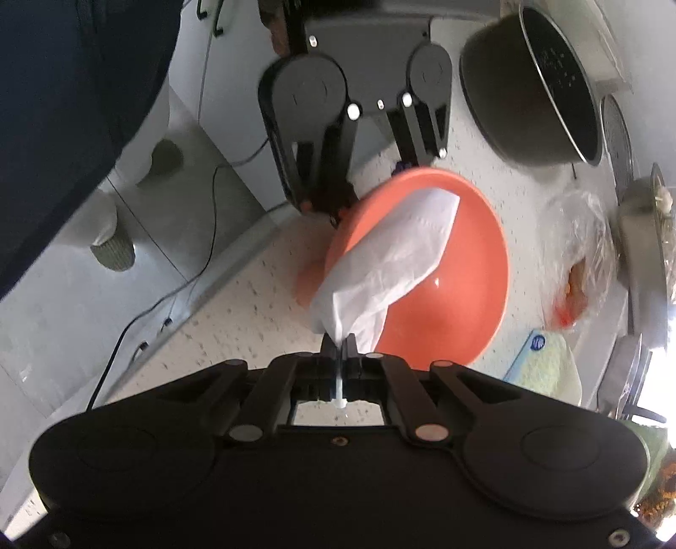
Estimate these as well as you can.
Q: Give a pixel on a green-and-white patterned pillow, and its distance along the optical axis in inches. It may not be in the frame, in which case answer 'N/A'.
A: N/A
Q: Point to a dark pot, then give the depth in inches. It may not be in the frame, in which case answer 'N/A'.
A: (531, 84), 8.4 inches
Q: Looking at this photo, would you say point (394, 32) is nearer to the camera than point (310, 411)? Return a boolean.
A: True
